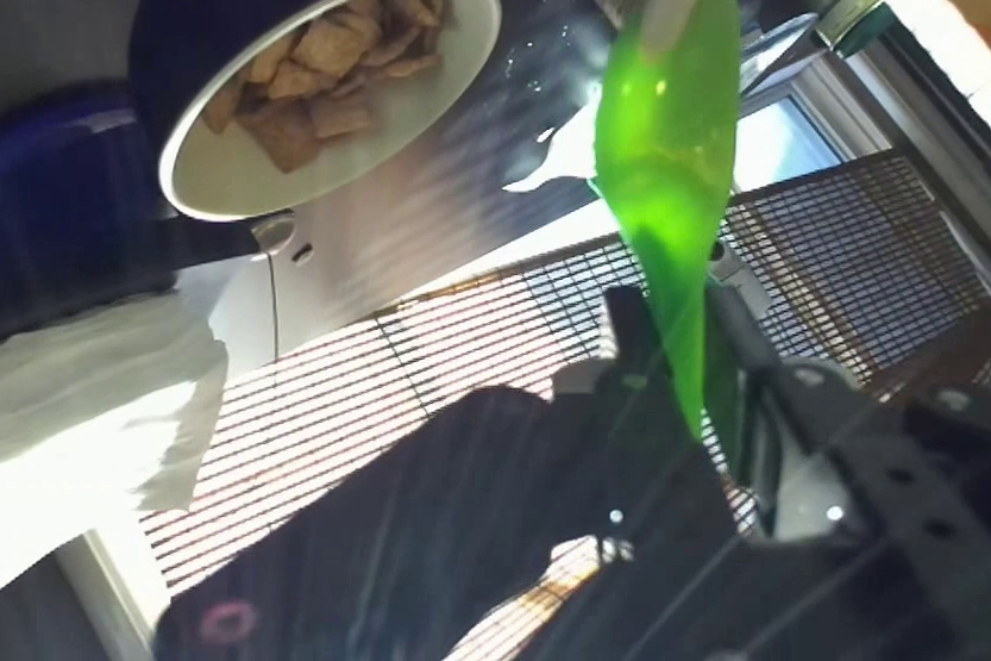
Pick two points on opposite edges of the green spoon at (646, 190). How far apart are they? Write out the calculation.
Physical size ≈ 2.5 cm
Edges: (597, 186), (727, 199)
Apparent size = √((727 − 597)² + (199 − 186)²) = 131 px
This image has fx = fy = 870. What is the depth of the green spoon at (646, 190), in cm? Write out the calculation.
Depth = focal length × physical size / apparent size = 870 × 2.5 / 131 = 16.6 cm
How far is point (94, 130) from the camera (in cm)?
31.1
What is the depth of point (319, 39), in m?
0.270
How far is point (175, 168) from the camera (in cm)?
24.1
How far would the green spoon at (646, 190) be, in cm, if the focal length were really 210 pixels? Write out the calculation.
Depth = focal length × physical size / apparent size = 210 × 2.5 / 131 = 4.0 cm
